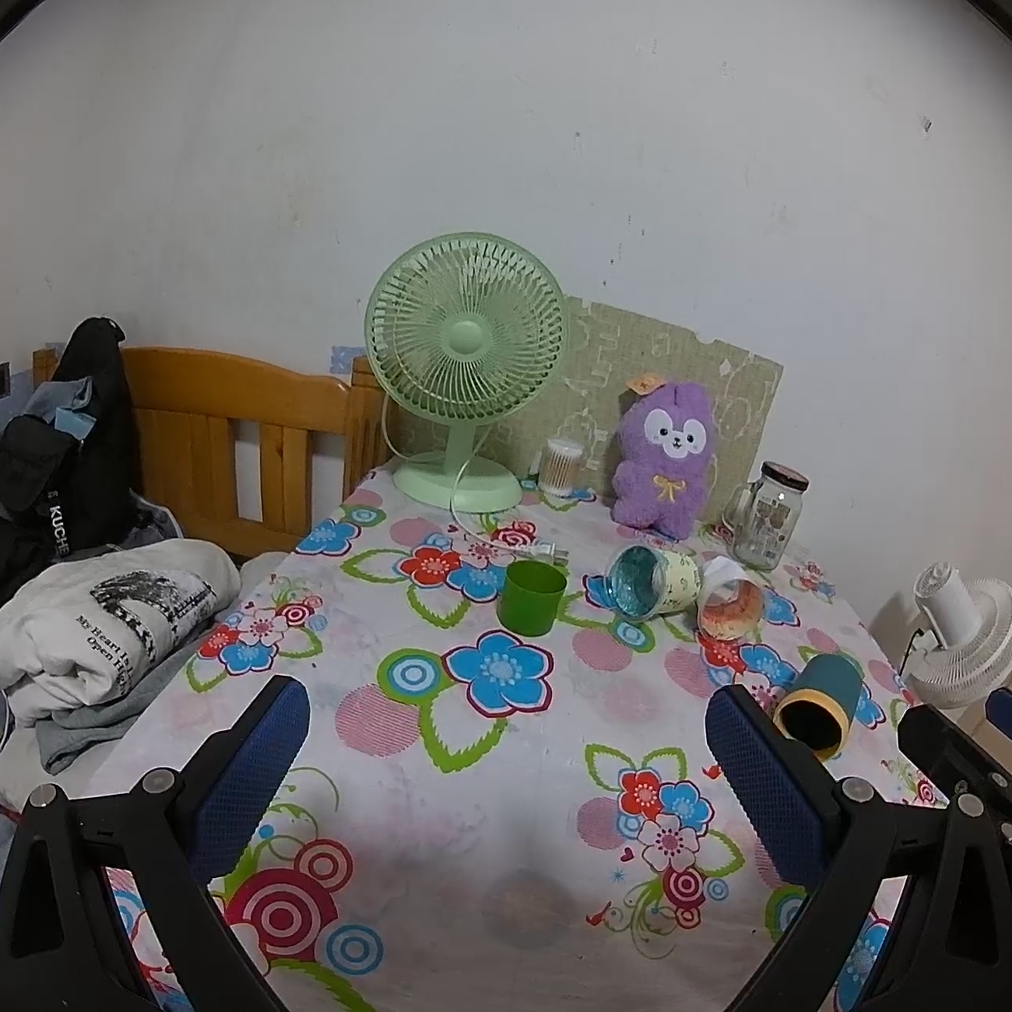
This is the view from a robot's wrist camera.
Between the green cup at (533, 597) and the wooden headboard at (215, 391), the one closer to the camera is the green cup.
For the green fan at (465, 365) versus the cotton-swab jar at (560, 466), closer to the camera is the green fan.
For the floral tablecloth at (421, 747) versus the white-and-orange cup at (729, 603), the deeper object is the white-and-orange cup.
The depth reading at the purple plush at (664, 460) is 61.2cm.
